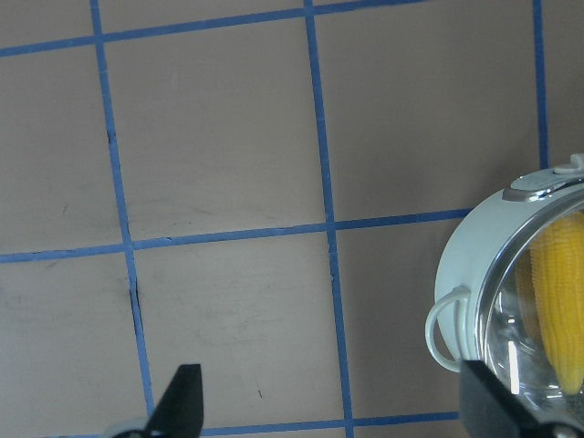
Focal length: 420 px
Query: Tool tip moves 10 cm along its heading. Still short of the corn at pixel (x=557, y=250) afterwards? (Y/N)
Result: Y
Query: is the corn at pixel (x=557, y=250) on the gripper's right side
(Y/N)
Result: Y
